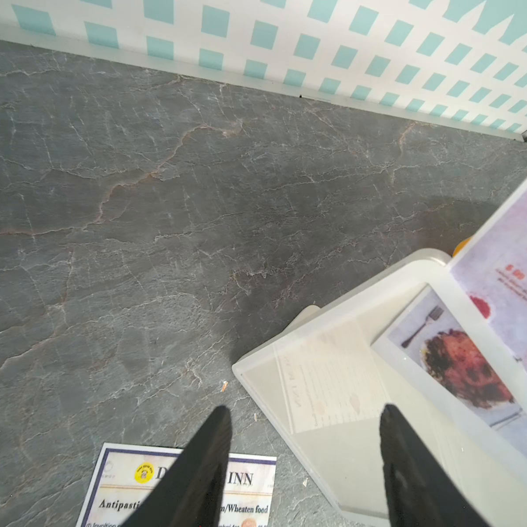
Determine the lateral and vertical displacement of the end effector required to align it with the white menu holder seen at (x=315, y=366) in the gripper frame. It's 0.009 meters to the right and 0.065 meters down.
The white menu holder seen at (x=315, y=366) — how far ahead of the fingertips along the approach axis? Looks like 0.084 meters.
